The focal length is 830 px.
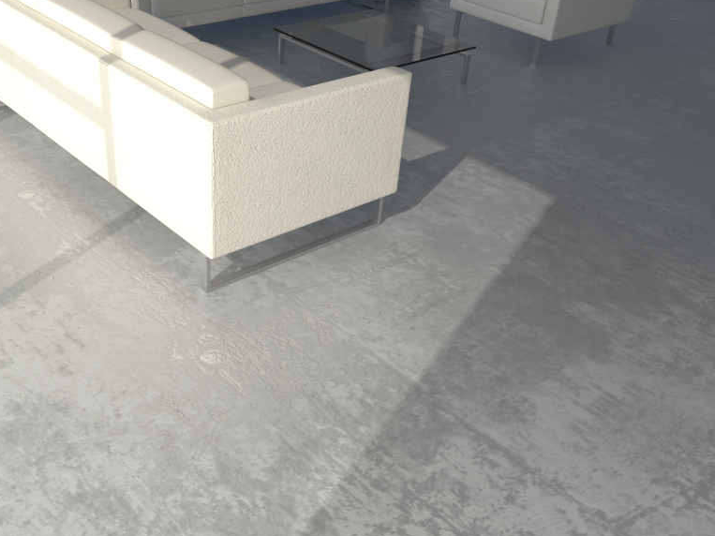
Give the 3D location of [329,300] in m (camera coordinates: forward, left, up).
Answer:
(2.64, 0.09, -0.10)

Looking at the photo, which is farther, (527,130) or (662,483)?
(527,130)

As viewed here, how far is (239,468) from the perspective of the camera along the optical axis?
1990mm

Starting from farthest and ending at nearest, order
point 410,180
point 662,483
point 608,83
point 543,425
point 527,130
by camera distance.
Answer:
point 608,83 → point 527,130 → point 410,180 → point 543,425 → point 662,483

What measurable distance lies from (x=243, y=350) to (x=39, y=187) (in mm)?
1255

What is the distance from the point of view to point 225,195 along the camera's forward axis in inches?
94.7

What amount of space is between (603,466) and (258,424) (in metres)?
0.88

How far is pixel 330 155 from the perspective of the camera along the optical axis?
2643 millimetres

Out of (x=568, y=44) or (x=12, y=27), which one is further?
(x=568, y=44)

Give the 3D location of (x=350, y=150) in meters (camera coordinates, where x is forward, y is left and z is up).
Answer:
(2.70, 0.03, 0.38)

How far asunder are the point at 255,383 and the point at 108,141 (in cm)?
104

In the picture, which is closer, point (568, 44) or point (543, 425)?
point (543, 425)

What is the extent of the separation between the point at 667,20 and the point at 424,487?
16.0ft

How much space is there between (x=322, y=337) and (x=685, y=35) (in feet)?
13.8

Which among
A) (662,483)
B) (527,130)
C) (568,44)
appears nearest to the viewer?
(662,483)

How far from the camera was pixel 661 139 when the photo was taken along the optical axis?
158 inches

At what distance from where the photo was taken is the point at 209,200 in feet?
7.82

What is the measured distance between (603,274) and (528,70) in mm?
2120

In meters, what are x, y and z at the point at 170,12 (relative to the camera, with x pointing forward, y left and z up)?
(4.28, 0.97, 1.32)

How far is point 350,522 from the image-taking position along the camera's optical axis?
1.88 metres

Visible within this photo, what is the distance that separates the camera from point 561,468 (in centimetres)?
210

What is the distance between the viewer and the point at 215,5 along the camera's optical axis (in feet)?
14.6

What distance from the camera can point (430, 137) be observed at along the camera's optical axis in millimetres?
3811
